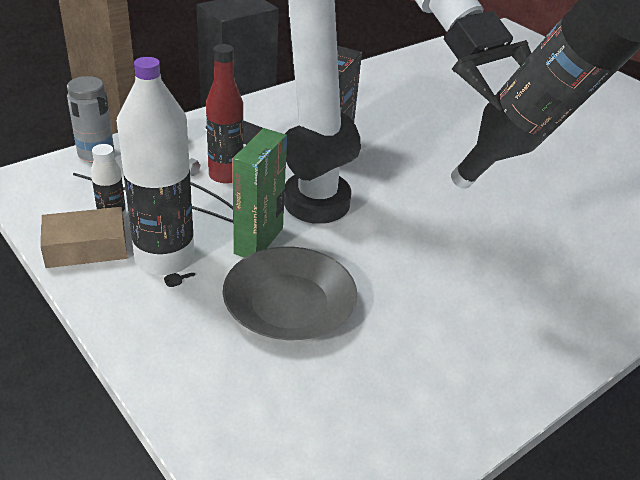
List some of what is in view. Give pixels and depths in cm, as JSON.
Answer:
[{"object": "plate", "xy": [290, 293], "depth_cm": 102.4}]

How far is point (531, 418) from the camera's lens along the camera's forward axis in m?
0.889

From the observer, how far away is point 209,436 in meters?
0.838

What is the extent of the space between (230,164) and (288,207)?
0.129 metres

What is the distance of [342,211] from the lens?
115.9cm

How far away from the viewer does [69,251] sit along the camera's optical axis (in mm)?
1027

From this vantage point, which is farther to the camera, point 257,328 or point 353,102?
point 353,102

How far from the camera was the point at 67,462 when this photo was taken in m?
1.723

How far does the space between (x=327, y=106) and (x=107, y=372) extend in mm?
482

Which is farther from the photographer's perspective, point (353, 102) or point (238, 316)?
point (353, 102)

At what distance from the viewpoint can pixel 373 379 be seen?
91.9 cm

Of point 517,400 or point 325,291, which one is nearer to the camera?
point 517,400

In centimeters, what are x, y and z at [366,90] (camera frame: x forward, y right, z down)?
(151.4, 9.8, -31.4)

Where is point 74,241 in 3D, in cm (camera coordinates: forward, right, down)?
(102.0, -34.7, 0.2)

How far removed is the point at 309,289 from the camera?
103.3 cm

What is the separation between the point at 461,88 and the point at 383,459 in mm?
952

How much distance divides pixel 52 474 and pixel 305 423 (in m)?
1.088

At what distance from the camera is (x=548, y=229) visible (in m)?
1.186
